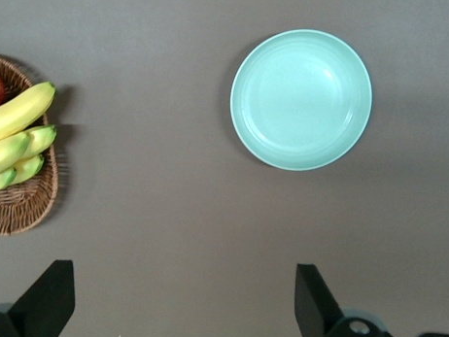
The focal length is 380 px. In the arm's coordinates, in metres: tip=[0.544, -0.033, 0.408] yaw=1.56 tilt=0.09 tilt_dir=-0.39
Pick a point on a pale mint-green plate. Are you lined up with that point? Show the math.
Pale mint-green plate: at (301, 100)
Spot straight below the gripper: (211, 137)
Gap right in the picture ≈ 0.133 m
Gap up in the picture ≈ 0.053 m
Picture right, in the arm's axes = (cos(yaw), sin(yaw)) = (cos(1.56), sin(1.56)) = (0.011, 1.000)
Picture up, in the arm's axes = (-sin(yaw), cos(yaw)) = (-1.000, 0.011)
Move = gap right * picture right + gap up * picture up = 0.133 * (0.011, 1.000) + 0.053 * (-1.000, 0.011) = (-0.052, 0.134) m
Target = tip + move = (0.544, -0.033) + (-0.052, 0.134) = (0.492, 0.101) m
Length of the move = sqrt((-0.052)^2 + 0.134^2) = 0.144 m
Lined up (within 0.02 m)? 0.144 >= 0.02, so no
